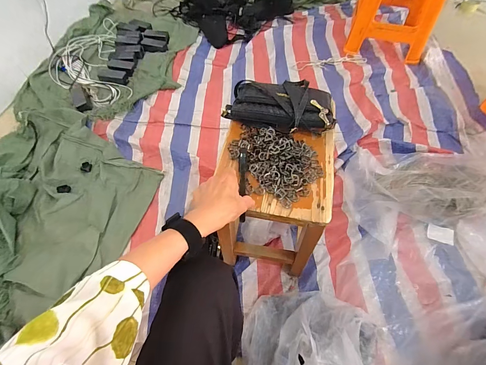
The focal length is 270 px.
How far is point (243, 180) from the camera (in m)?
0.49
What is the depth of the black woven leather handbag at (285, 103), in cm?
57.3
